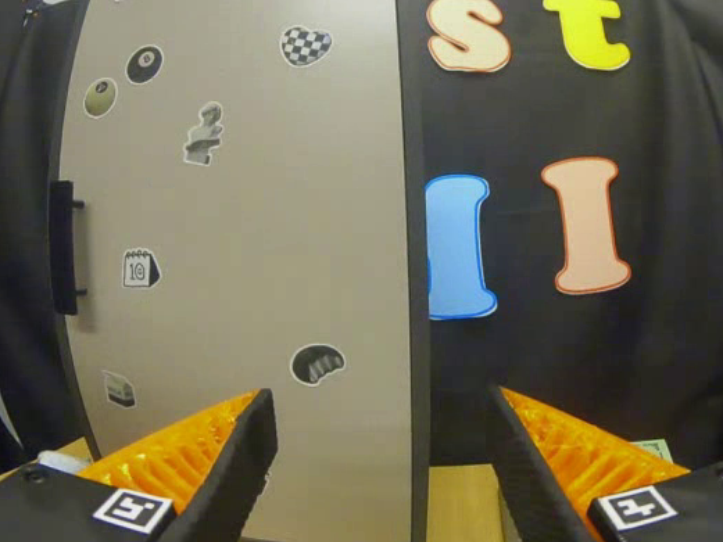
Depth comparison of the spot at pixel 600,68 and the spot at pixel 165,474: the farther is the spot at pixel 600,68.
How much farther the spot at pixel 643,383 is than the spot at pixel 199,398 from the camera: 29.7 cm.
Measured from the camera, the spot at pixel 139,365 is 39.1 cm away.
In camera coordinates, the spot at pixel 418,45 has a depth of 32.6 cm.
